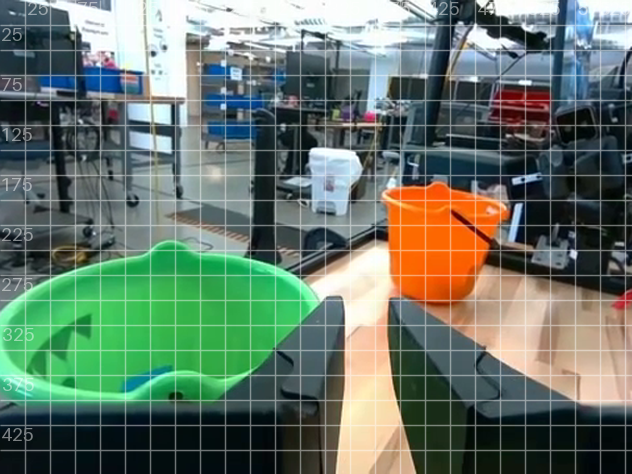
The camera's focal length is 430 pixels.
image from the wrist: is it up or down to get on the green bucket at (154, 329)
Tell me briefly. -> Down, toward the green bucket at (154, 329).
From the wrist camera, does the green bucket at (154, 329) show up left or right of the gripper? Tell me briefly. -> Looks like left.
